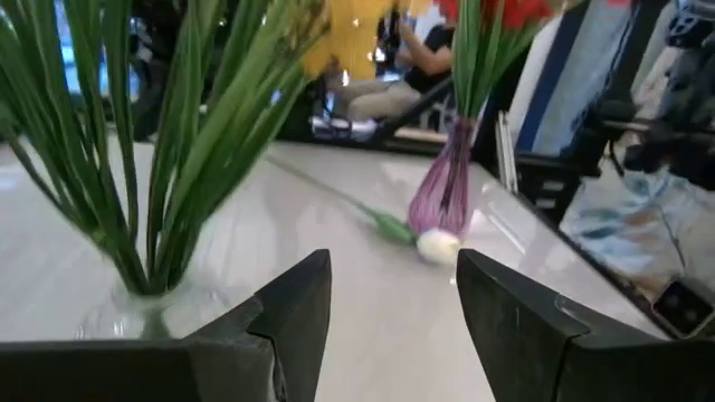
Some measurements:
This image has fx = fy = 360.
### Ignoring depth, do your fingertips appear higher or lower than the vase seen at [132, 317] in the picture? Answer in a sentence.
In the picture, the fingertips appear higher than the vase seen at [132, 317].

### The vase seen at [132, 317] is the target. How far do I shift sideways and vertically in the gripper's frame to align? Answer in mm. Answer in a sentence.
It's 177 mm to the left and 112 mm down in the gripper's frame.

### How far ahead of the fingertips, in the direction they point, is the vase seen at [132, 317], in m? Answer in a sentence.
The gripper's remaining advance to be level with the vase seen at [132, 317] is 0.121 m.

